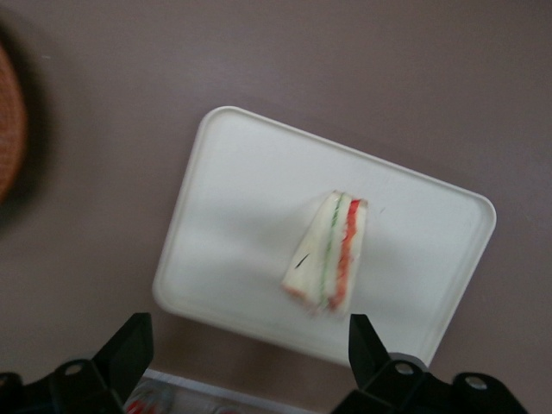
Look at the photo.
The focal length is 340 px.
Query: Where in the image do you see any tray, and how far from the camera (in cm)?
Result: <232, 216>, 41 cm
